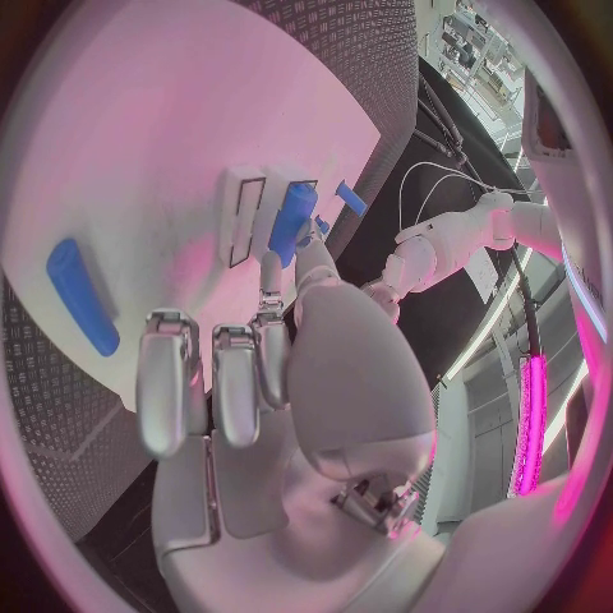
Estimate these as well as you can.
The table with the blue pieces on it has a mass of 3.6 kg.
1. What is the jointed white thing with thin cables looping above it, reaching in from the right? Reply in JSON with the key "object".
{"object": "robot arm"}
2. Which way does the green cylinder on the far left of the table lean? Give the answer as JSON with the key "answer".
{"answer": "The cylinder on the far left is blue, not green; its top end leans to the left."}
3. Say which is nearer to the lens: the spot at (275,166) or the spot at (419,247).
the spot at (275,166)
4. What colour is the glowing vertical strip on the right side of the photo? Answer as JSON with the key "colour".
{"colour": "pink"}
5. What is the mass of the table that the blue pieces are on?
The table has a mass of 3.6 kg.
6. I want to know how far the blue block at (290,221) is from the camera.
about 11.9 centimeters
7. Along the viewing direction, how far away is the spot at (434,360)?
about 93.9 centimeters
